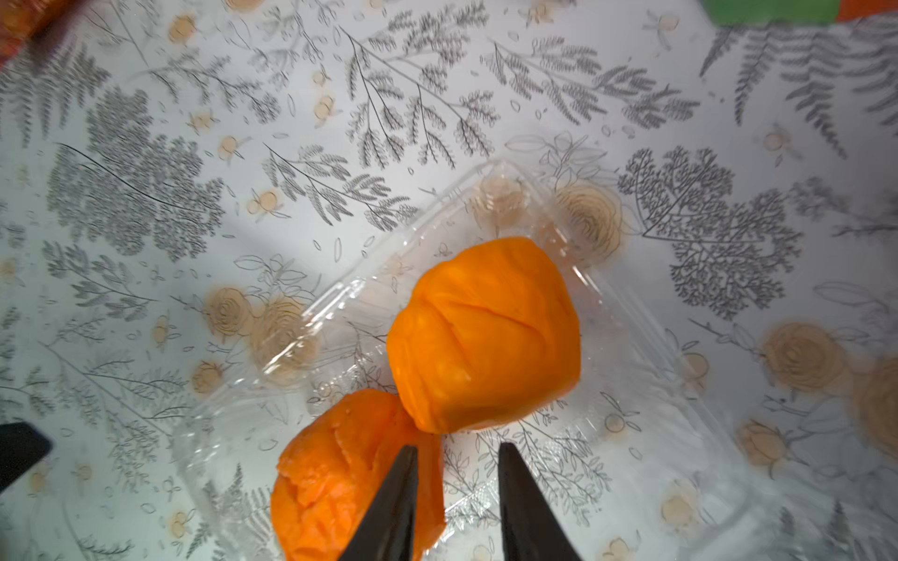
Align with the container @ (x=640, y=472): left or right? right
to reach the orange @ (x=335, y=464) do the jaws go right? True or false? False.
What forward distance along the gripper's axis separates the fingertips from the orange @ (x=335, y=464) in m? 0.010
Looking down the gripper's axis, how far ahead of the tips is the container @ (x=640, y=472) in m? 0.031
